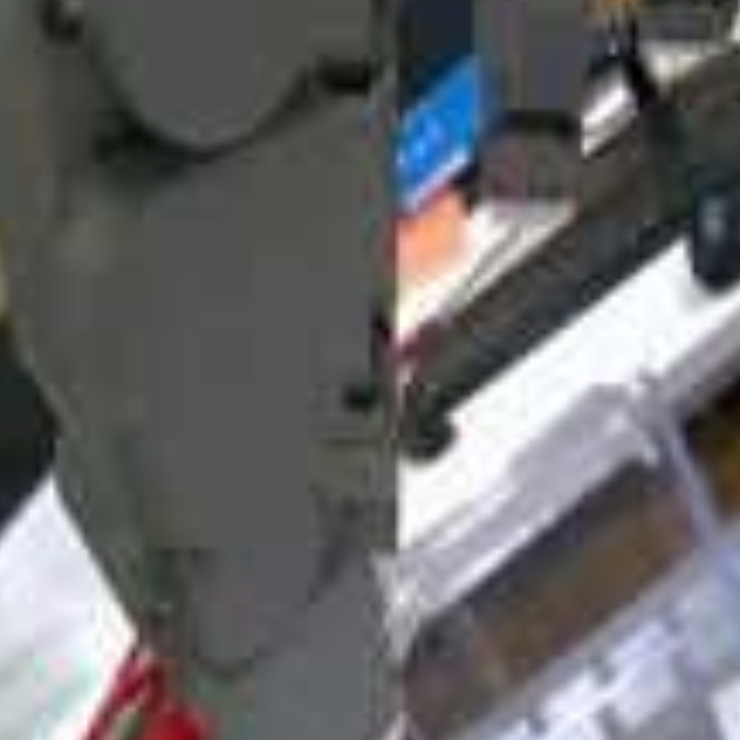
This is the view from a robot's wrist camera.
Give the depth of the spot at 565,339 relative to the camera. I need it in millimetres. Roughly is fine. Tell me briefly. -> About 725mm from the camera.
Please tell me whether the spot at 585,544 or the spot at 448,85 is farther from the camera. Tell me briefly. -> Probably the spot at 448,85.
Depth to the spot at 695,106, please. I need it in millimetres. Roughly is fine. Tell me briefly. -> I'd estimate 851mm.
Find the distance between the spot at 51,585 and the camera. I need it in millimetres. Roughly is fine. Tell me briefly. -> Around 998mm.
Kindly provide the distance between the spot at 565,339 and the spot at 51,585. I need it in millimetres. Roughly is fine. Tell me briefly. -> They're about 574mm apart.
Say whether the spot at 92,585 sits closer to the lens than the spot at 524,626 does. -> no
Distance from the spot at 585,544 to the spot at 524,626 in millimetres? Roughly is fine. Tell me briefly. -> It comes to 31mm.
